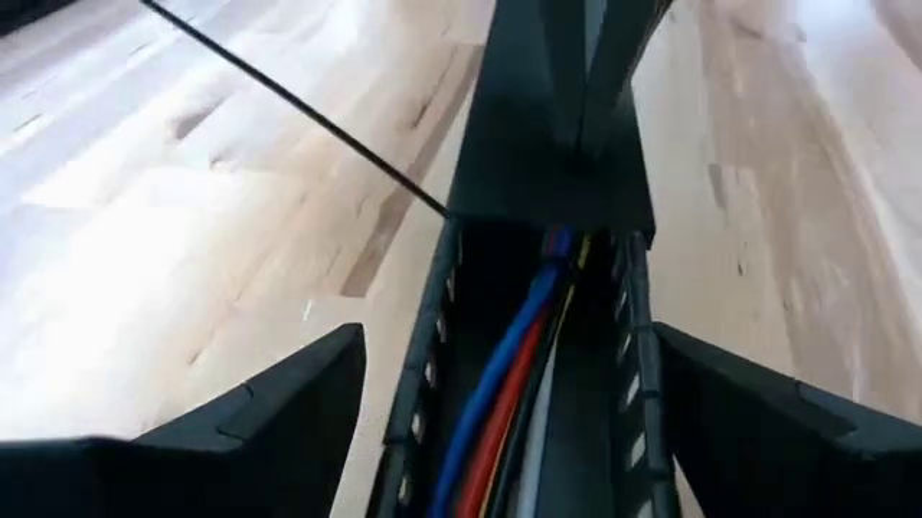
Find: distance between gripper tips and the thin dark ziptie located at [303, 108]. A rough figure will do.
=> Approximately 20 cm.
